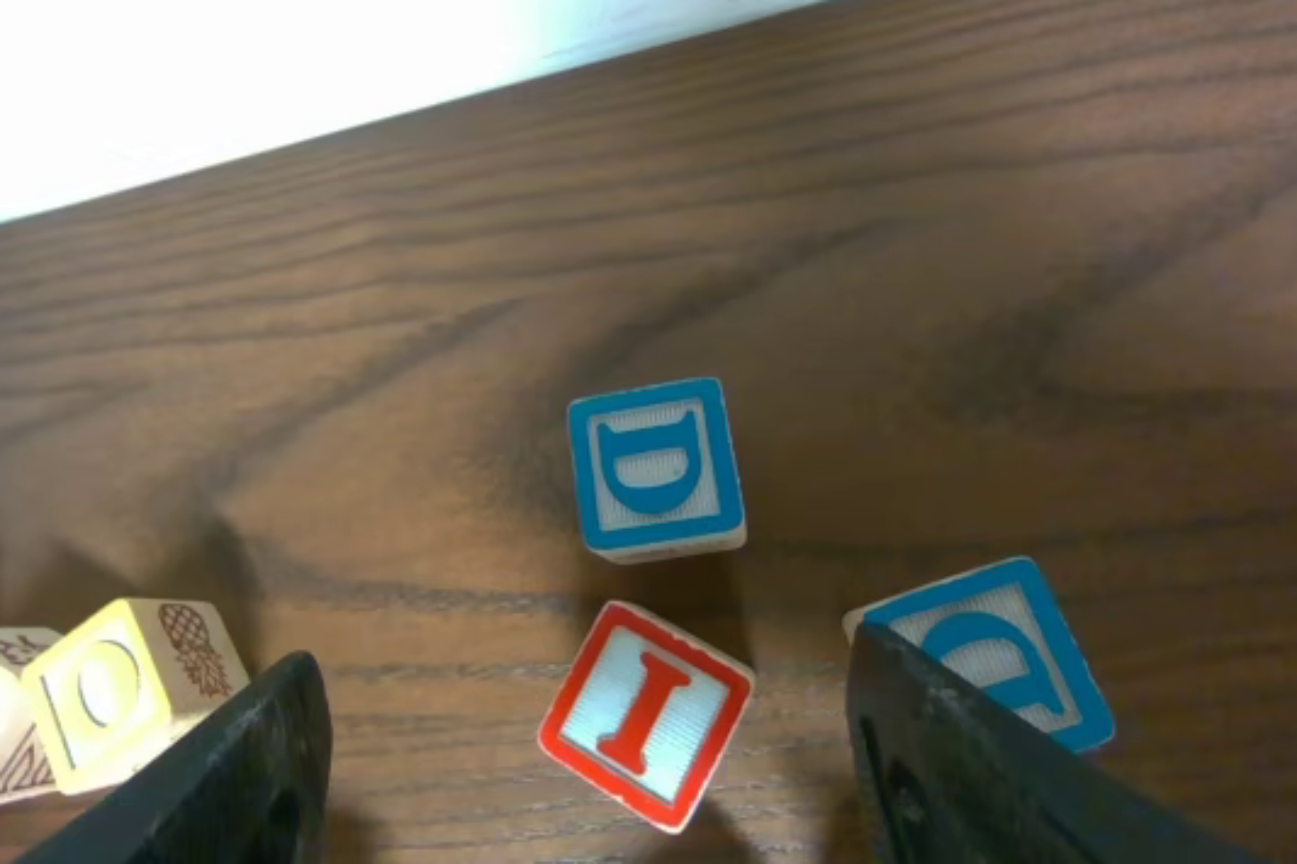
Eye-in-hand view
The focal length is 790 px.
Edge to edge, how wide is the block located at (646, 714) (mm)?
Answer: ~30 mm
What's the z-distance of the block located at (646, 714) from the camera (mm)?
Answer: ~138 mm
